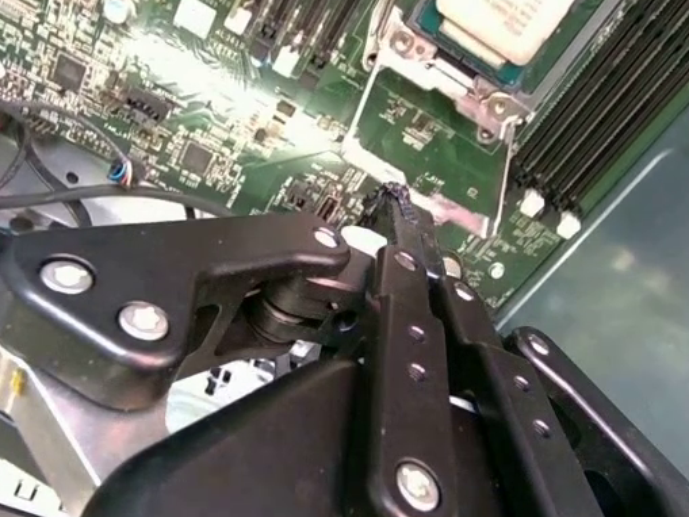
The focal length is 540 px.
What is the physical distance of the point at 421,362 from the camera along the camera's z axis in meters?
0.089

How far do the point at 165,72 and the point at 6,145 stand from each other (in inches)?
3.13

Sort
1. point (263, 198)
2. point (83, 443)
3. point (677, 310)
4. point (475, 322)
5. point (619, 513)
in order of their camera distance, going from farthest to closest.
1. point (263, 198)
2. point (677, 310)
3. point (475, 322)
4. point (619, 513)
5. point (83, 443)

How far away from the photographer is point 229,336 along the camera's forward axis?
110mm

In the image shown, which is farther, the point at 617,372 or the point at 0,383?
the point at 617,372

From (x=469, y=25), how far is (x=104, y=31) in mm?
140

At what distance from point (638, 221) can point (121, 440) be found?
0.696ft

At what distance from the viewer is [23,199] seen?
227 mm

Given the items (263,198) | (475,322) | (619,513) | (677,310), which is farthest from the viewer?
(263,198)

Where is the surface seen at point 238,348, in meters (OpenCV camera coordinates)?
(-0.021, 0.018, 0.109)

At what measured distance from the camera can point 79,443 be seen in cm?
6.7

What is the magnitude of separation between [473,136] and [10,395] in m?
0.195

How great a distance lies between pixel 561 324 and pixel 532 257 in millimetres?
40

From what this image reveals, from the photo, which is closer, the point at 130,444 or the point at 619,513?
the point at 130,444

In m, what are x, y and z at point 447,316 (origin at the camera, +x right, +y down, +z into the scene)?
(0.023, 0.013, 0.120)

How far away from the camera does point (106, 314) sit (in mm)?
71

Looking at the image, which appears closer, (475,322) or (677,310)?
(475,322)

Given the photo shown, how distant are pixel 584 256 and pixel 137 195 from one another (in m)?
0.199

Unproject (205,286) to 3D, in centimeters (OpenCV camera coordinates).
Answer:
(-2.3, 0.5, 9.0)

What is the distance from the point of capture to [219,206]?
23.7 cm

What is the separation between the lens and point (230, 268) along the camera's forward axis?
94 mm

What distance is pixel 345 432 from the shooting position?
77 mm

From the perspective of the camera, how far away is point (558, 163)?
0.743 ft
